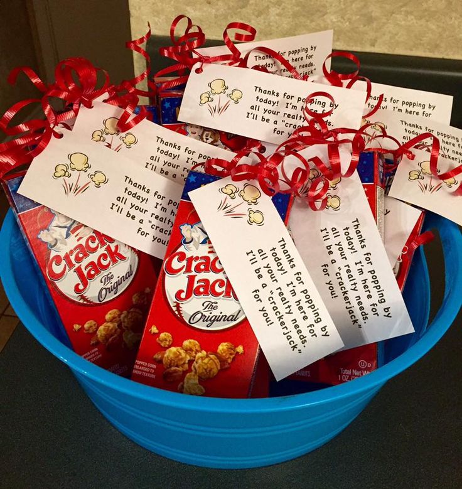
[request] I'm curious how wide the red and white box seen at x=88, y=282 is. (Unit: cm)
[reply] About 5.8 centimetres.
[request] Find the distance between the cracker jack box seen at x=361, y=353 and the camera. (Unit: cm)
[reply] Around 45.5 centimetres.
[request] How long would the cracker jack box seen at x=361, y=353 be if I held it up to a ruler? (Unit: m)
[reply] 0.142 metres or so.
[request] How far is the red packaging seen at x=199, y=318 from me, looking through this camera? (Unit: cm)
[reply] Around 41.7 centimetres.
